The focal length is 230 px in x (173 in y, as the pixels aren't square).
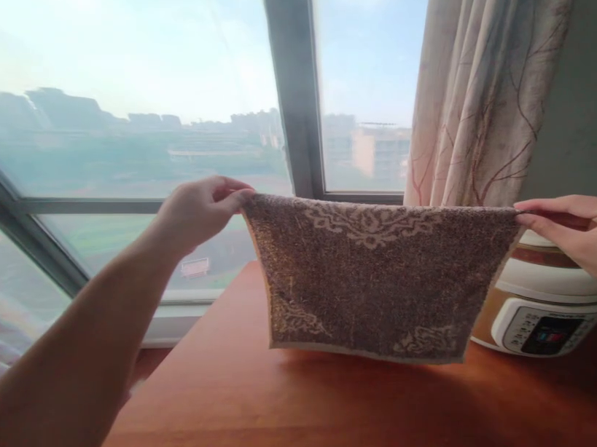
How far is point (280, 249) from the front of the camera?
1.108 feet

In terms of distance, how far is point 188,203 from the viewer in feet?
0.824

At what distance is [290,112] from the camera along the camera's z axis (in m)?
0.617

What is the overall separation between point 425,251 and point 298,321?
0.880 ft

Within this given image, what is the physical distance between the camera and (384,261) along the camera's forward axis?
0.912 feet

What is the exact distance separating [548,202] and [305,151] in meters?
0.605

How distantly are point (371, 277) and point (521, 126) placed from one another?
1.741 ft

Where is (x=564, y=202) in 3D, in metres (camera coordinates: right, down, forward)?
(0.227, -0.023, 0.144)

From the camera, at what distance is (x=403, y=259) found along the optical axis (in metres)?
0.265

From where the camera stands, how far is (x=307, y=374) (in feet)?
1.276

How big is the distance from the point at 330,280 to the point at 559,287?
296 millimetres

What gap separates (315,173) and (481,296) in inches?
23.71

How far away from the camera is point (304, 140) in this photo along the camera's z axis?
2.145ft

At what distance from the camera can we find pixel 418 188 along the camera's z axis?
24.12 inches

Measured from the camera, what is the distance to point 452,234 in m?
0.222

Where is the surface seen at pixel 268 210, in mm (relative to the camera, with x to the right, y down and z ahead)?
(-33, -21, 308)

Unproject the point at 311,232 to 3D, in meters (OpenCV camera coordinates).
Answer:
(0.018, 0.015, 0.300)

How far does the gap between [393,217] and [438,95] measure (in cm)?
52.0
